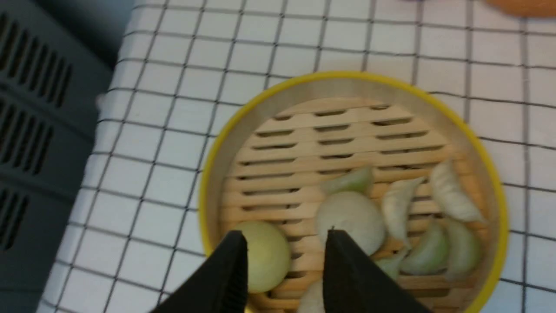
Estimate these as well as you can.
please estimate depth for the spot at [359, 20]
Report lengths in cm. about 39.8 cm
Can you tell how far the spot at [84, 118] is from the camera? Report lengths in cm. about 53.9 cm
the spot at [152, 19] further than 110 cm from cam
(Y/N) N
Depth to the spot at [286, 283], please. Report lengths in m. about 0.317 m
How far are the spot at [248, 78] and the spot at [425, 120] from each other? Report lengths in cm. about 17.4 cm
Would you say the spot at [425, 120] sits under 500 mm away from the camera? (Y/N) Y
